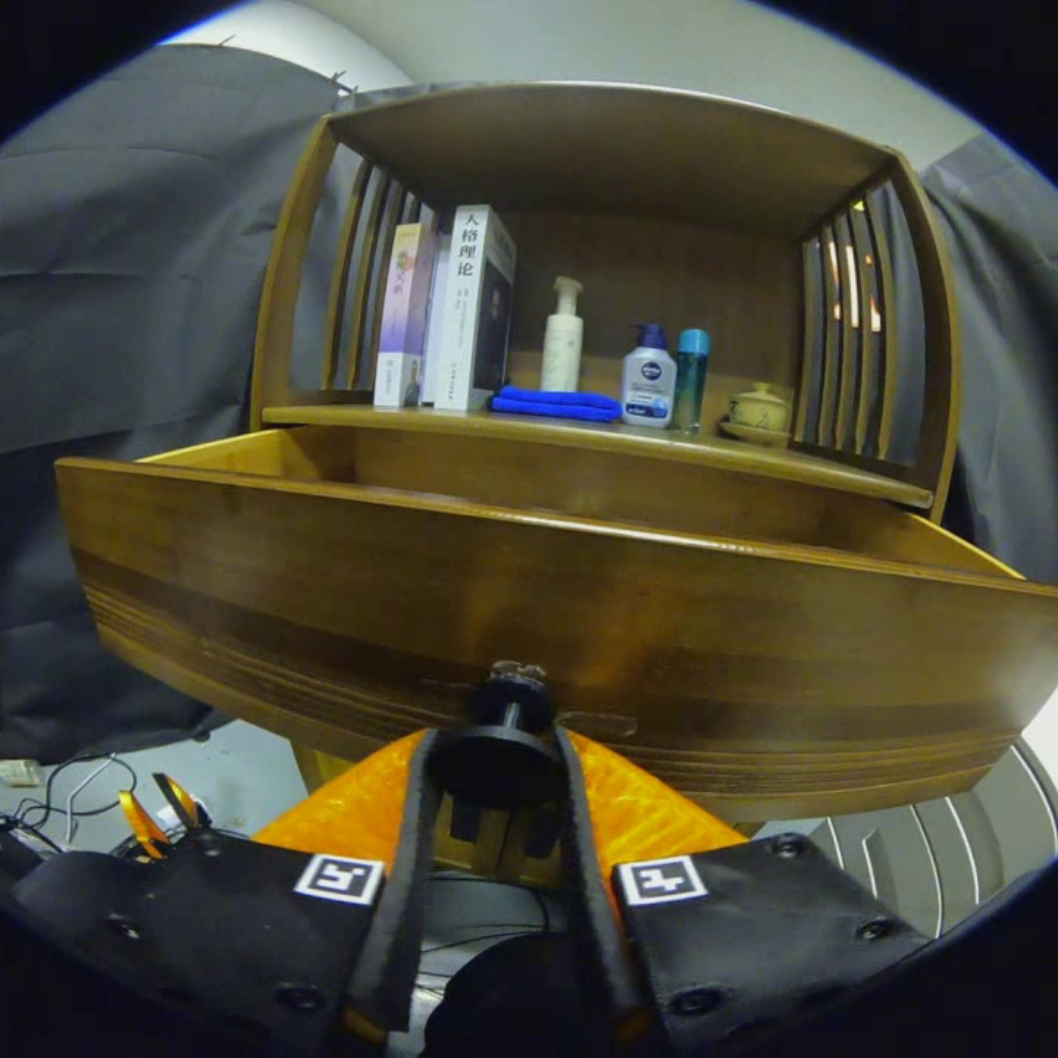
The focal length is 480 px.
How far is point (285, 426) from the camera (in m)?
0.361
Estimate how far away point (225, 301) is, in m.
0.708
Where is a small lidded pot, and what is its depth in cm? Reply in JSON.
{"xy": [758, 412], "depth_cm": 47.3}
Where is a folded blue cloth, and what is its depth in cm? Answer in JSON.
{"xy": [556, 403], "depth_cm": 46.5}
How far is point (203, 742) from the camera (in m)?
0.849
